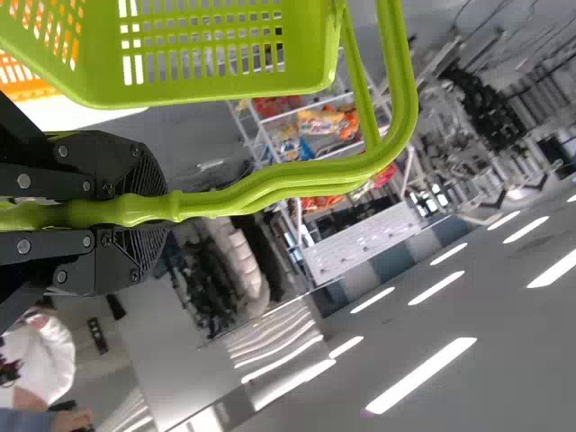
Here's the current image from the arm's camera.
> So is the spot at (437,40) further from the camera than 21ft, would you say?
no
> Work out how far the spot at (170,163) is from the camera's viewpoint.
10.1ft
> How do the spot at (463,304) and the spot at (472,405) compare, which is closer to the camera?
the spot at (472,405)
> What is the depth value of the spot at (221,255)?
12.1ft
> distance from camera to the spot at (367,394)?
11.7ft
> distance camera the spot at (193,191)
12.6ft
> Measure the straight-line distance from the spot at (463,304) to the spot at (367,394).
6.6ft
